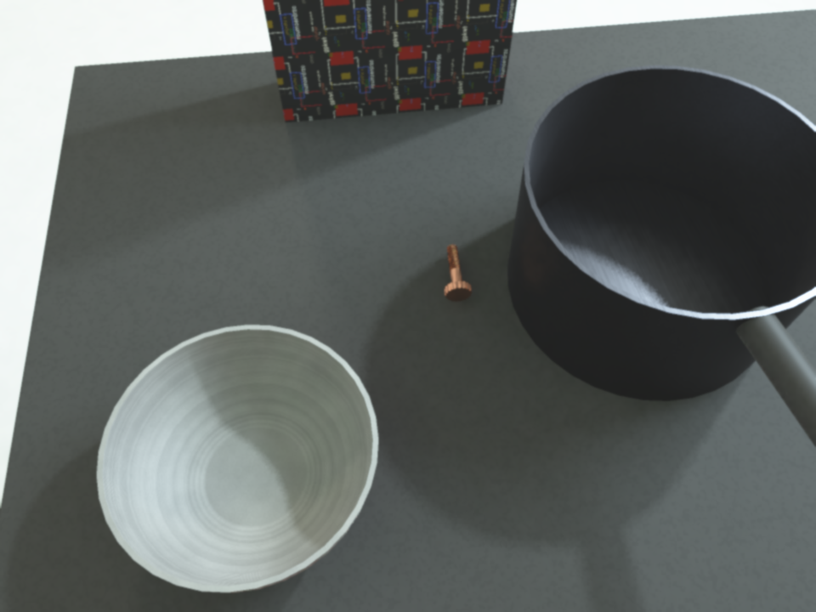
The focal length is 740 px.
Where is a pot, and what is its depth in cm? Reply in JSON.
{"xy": [670, 234], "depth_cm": 56.9}
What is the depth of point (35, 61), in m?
1.858
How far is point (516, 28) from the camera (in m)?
1.926
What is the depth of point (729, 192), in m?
0.560
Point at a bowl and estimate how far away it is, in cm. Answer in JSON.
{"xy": [237, 458], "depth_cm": 47.6}
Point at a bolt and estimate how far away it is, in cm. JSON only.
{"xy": [456, 284], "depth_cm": 52.7}
